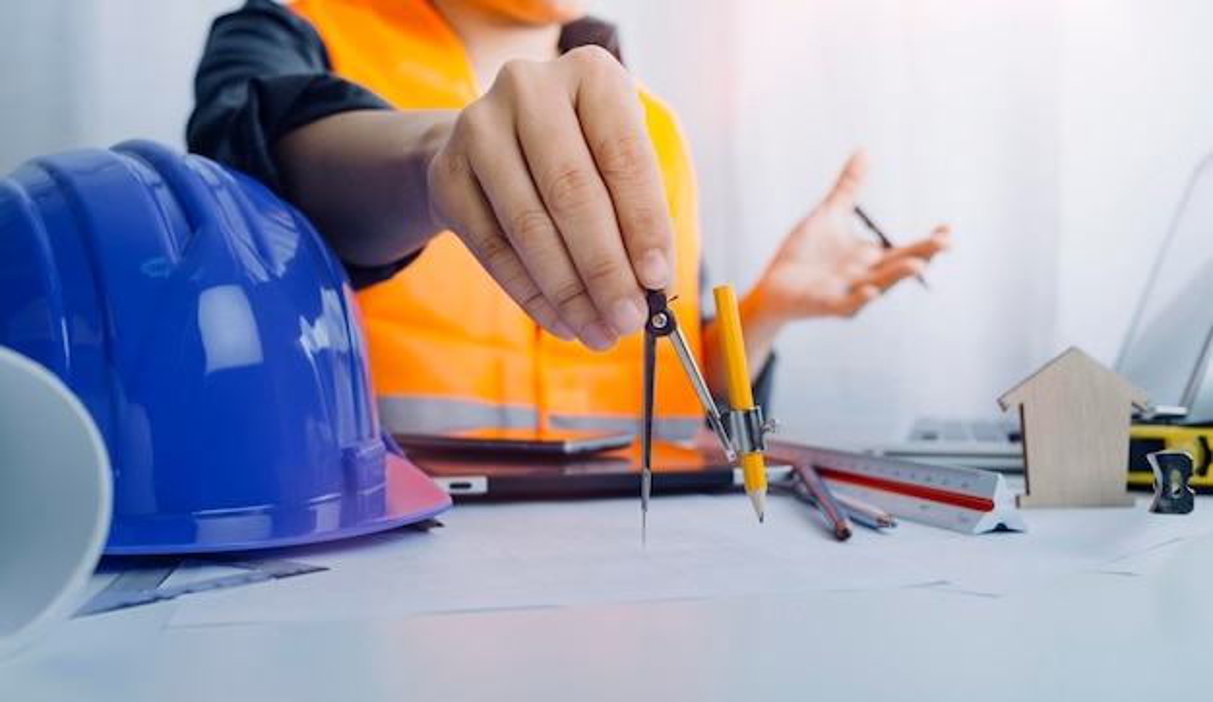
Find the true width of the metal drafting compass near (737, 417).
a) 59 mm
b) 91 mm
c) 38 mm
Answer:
a)
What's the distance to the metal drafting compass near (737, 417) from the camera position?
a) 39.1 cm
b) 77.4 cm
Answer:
b)
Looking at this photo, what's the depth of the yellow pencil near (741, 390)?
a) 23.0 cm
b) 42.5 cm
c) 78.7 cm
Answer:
c)
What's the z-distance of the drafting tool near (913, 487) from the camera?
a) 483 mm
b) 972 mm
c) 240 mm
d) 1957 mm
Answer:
b)
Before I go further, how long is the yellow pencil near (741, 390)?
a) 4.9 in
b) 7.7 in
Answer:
a)
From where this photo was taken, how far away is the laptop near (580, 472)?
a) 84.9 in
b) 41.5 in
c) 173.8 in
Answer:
b)
